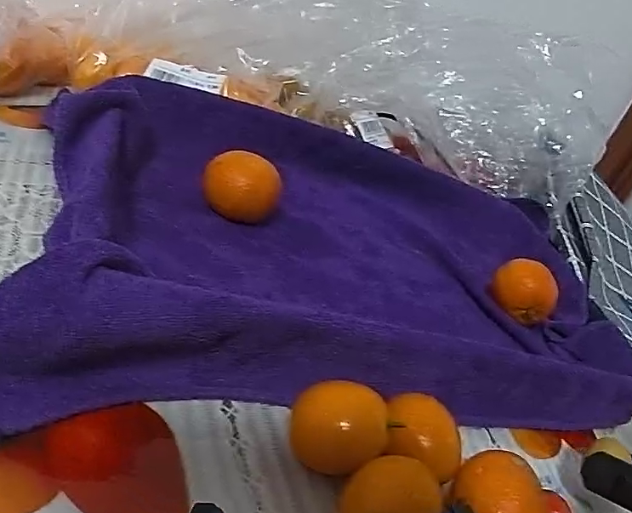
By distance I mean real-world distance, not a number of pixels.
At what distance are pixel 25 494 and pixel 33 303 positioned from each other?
53 mm

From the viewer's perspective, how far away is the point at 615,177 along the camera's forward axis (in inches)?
28.40

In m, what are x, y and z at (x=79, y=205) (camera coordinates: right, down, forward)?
(-0.085, -0.022, 0.177)

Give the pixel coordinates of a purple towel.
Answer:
(291, 293)

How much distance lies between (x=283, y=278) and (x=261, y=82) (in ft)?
0.692

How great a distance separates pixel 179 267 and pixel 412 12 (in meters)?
0.375

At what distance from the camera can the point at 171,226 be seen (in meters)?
0.242

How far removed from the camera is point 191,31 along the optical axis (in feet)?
1.253

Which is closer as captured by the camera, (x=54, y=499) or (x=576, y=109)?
(x=54, y=499)

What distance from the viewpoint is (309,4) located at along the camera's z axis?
1.398 ft

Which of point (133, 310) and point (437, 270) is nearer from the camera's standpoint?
point (133, 310)

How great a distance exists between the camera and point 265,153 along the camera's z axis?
1.121 ft

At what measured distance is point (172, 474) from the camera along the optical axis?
0.143 m

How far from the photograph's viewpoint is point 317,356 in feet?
0.584

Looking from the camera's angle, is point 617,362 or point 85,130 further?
point 617,362

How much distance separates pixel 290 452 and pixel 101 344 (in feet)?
0.244

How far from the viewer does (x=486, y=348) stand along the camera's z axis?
0.208 meters

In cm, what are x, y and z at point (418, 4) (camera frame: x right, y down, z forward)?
(9.5, -25.6, 47.3)
